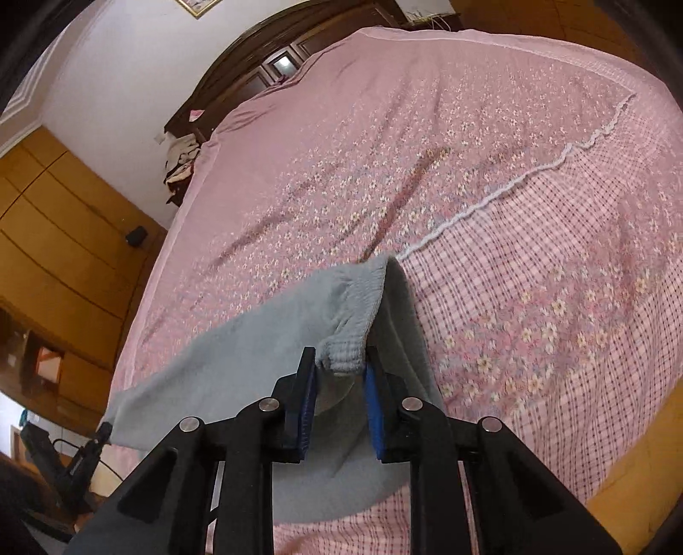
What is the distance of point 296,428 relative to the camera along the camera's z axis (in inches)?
2.72

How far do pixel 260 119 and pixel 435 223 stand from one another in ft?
4.29

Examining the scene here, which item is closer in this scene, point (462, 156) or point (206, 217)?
point (462, 156)

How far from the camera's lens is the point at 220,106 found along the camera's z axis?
59.73 inches

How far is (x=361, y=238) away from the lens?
256 mm

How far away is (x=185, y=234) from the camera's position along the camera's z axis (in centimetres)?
71.8

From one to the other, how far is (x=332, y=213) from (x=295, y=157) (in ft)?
0.82

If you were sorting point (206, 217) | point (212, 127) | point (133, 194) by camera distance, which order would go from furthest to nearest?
point (133, 194)
point (212, 127)
point (206, 217)

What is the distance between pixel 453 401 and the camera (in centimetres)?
14.9

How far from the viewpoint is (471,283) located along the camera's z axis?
177 millimetres

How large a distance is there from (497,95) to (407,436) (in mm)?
417

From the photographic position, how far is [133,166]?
68.29 inches

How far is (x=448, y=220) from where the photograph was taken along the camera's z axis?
210 mm

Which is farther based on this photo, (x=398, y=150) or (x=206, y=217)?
(x=206, y=217)

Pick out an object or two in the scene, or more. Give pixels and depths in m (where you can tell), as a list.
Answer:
- pants [255, 341]
- ribbed elastic waistband [350, 341]
- bed [512, 213]: 0.179 m

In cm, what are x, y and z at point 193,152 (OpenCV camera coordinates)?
(-115.6, -105.1, 162.0)

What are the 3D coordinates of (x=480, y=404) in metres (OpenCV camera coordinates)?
(0.088, 0.074, 0.138)

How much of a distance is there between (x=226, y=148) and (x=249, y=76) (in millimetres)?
872
